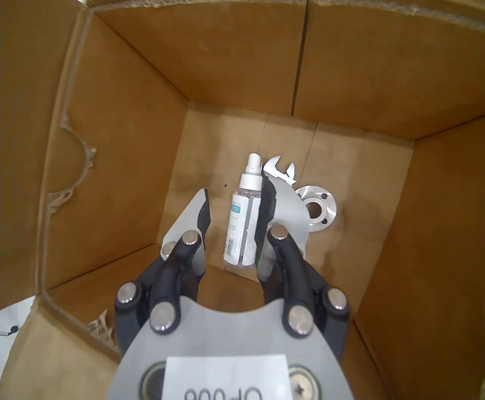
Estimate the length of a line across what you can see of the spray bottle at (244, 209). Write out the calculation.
True span ≈ 13.0 cm
Opposite edges: (238, 266), (251, 153)
Span in the image = sqrt((251 - 238)^2 + (266 - 153)^2) = 114 px
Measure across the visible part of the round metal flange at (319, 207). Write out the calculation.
True span ≈ 5.2 cm
Opposite edges: (311, 185), (326, 227)
Span in the image = sqrt((326 - 311)^2 + (227 - 185)^2) = 45 px
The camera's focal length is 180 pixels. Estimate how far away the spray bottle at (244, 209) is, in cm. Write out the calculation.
Depth = focal length * true span / span in the image = 180 * 13.0 / 114 = 20.5 cm
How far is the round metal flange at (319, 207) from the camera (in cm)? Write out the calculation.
Depth = focal length * true span / span in the image = 180 * 5.2 / 45 = 20.8 cm
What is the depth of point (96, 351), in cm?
12.1
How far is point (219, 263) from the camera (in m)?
0.26
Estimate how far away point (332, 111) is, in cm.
18.0
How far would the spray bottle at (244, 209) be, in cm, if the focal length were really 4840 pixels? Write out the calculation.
Depth = focal length * true span / span in the image = 4840 * 13.0 / 114 = 551.9 cm
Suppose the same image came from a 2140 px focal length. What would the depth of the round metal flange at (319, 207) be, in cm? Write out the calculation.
Depth = focal length * true span / span in the image = 2140 * 5.2 / 45 = 247.3 cm
